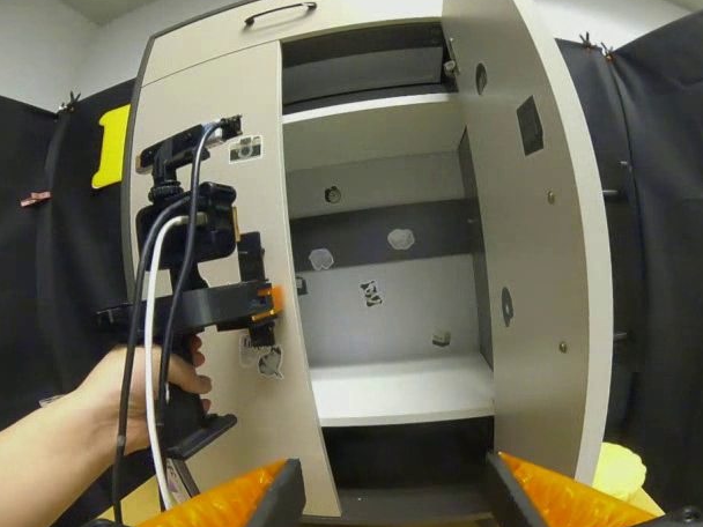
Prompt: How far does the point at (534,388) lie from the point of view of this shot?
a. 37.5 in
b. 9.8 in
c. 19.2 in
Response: b.

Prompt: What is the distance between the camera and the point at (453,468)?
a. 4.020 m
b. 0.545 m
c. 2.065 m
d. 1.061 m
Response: b.

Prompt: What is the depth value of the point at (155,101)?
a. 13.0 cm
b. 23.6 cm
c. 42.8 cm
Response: c.

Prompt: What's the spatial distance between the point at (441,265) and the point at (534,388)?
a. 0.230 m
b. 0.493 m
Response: b.

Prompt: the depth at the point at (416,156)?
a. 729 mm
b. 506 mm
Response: a.

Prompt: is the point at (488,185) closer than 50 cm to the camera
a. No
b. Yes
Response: b.

